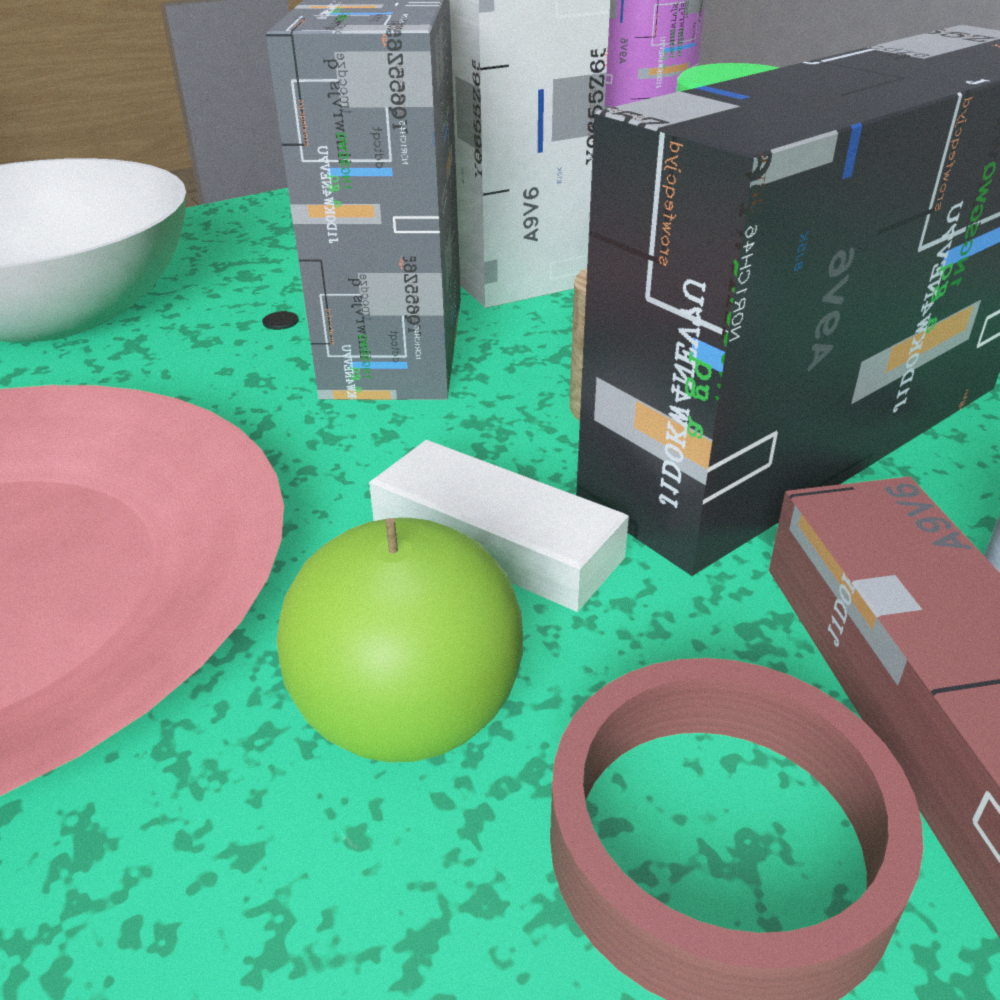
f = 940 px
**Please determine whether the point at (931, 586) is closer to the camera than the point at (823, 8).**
yes

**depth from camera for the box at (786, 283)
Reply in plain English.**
The distance between the lens and the box at (786, 283) is 29.0 centimetres.

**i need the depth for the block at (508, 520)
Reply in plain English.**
The block at (508, 520) lies at roughly 33.3 centimetres from the camera.

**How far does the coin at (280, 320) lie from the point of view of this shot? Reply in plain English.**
From where the picture was taken, the coin at (280, 320) is about 51.2 centimetres away.

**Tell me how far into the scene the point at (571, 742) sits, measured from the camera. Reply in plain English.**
The estimated depth of the point at (571, 742) from the camera is 25.2 centimetres.

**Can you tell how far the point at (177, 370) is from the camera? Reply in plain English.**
From the lens, the point at (177, 370) is about 47.2 centimetres away.

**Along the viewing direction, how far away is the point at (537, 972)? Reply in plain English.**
Relative to the camera, the point at (537, 972) sits at a depth of 22.6 centimetres.

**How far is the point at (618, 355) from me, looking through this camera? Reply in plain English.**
The point at (618, 355) sits 32.6 centimetres from the camera.

